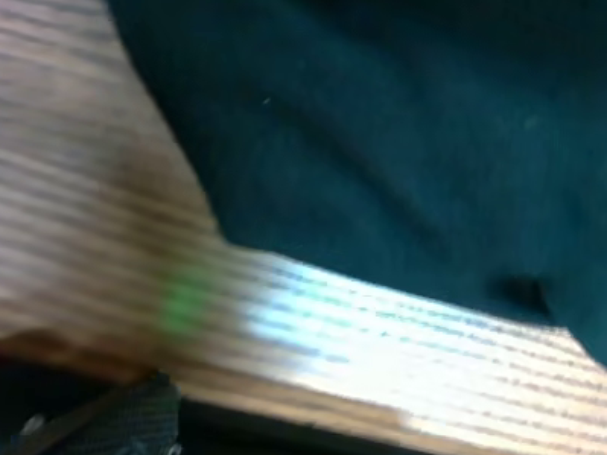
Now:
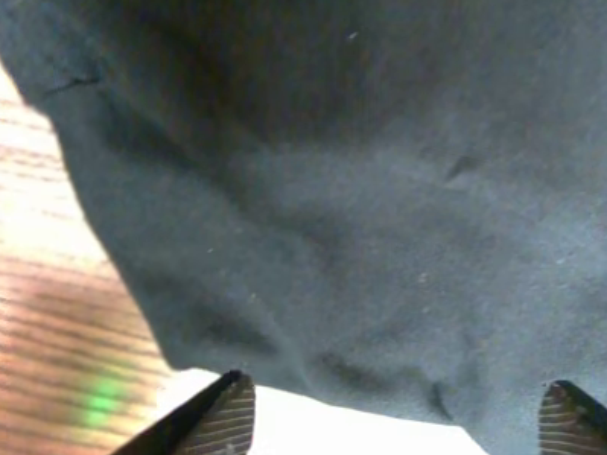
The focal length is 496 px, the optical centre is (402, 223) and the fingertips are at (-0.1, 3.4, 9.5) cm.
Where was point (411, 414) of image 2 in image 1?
[500, 309]
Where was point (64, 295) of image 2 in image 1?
[120, 160]
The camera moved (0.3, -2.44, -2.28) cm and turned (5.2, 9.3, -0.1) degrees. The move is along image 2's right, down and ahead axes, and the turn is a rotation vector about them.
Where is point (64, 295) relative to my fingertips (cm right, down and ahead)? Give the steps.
In image 1: (120, 160)
Lens distortion: small
Without the rotation = (120, 160) rotated by (-5.2, -9.3, 0.1) degrees = (5, 200)
Disparity in y = 200 - 295 = -95 px
Pixels from centre = 200 - 223 = -23 px
Depth = (focal length * move down - pixels from centre * move ahead) / disparity = (496 * (-2.44) - (-23) * (-2.28)) / (-95) = (-1210.24 - 52.44) / (-95) = -1262.68 / (-95) = 13.3 cm
Right of the camera ~ -9.2 cm
Down from the camera ~ 2.0 cm
Offset = (right, down, depth) - fingertips = (-9.2, 2.0, 13.3) - (-0.1, 3.4, 9.5) = (-9.1, -1.4, 3.8) cm
Between the fingers? no
